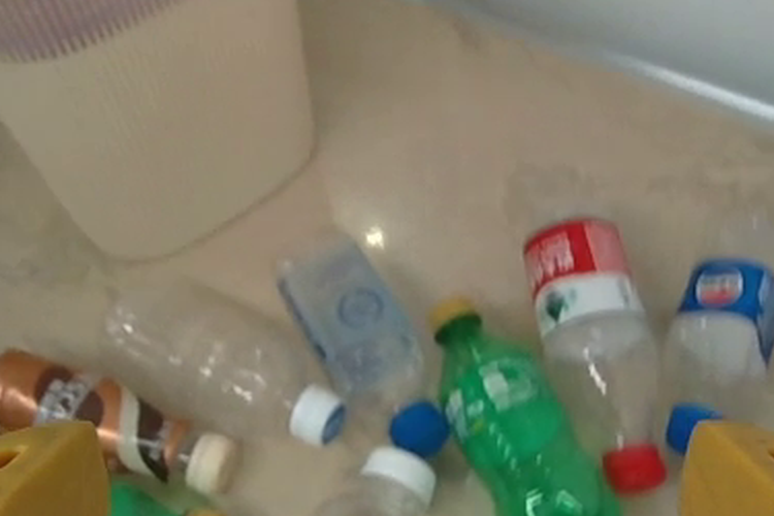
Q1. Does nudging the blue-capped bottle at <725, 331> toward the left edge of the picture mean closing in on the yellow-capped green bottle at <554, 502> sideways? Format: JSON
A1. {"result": "yes"}

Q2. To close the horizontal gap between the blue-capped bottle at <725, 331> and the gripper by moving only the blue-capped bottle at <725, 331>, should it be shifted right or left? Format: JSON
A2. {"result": "left"}

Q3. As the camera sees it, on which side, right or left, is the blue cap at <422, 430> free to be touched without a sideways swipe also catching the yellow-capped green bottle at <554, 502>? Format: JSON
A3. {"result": "left"}

